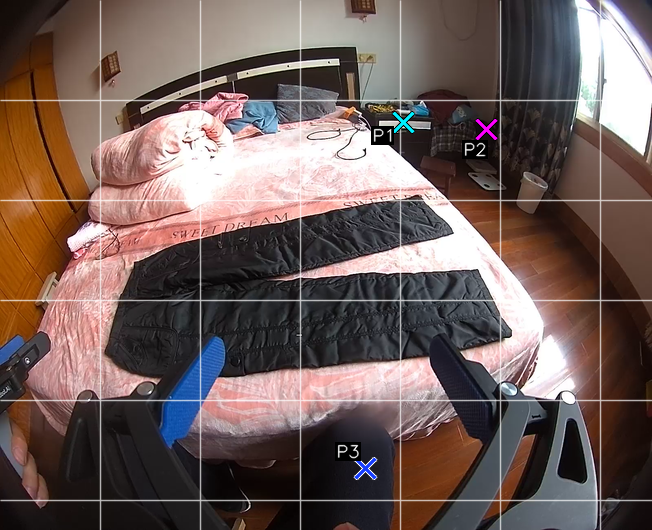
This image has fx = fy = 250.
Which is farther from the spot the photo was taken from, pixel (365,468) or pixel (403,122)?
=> Pixel (403,122)
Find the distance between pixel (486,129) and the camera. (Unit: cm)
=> About 188.9 cm
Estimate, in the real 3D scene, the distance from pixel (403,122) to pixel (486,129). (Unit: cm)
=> About 111.6 cm
